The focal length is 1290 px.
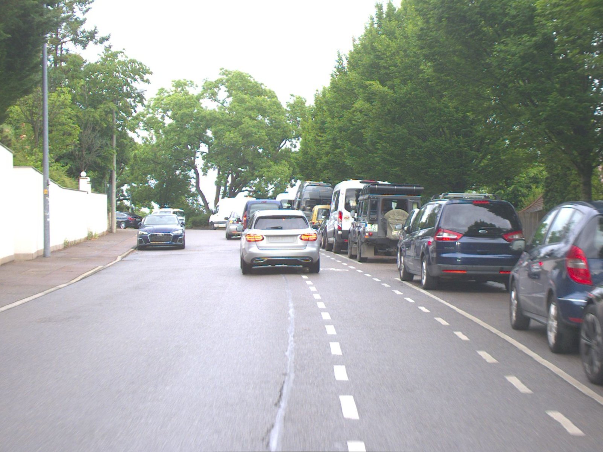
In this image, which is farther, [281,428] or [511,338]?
[511,338]

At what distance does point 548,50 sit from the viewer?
2206 centimetres

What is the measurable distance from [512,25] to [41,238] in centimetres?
2159

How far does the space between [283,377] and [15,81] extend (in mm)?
29664

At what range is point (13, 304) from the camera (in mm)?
21631

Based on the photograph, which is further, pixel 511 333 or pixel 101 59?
pixel 101 59

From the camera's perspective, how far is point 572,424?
30.1 ft

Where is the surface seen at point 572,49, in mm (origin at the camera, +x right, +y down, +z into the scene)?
(4626, -2995, 22047)

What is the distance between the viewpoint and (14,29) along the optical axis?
3487 centimetres

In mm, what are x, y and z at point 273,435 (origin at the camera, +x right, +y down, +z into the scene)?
(-186, 1377, 8545)

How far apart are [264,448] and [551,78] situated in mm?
19149

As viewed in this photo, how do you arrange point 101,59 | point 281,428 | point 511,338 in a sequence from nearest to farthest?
point 281,428, point 511,338, point 101,59

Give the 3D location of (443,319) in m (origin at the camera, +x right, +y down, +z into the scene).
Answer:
(1.91, 1.25, 17.35)

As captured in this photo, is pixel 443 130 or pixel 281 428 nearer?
pixel 281 428

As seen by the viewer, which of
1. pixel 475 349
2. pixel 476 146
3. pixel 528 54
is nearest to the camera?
pixel 475 349

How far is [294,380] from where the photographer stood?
11237 mm

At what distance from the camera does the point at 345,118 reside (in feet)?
157

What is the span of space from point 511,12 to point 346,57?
24.2 m

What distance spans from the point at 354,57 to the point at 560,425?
38.5 m

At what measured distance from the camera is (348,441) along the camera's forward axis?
8.42m

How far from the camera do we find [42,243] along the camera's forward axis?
132 ft

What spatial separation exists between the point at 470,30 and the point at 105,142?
5561cm

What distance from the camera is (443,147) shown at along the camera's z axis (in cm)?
3703
